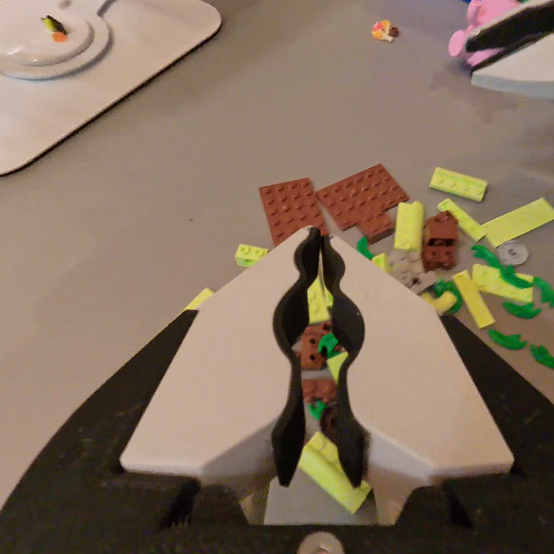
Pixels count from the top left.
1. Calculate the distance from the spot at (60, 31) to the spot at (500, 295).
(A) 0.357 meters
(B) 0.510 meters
(A)
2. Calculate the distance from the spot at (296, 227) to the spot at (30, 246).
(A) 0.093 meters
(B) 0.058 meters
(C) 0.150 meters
(C)
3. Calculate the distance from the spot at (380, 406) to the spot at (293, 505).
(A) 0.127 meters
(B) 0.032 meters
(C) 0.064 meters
(A)
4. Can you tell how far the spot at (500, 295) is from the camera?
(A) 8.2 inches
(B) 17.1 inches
(A)
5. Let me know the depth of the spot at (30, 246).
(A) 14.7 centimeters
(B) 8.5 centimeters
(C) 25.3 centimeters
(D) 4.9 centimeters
(C)
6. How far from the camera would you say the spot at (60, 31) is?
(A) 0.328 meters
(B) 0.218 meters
(A)
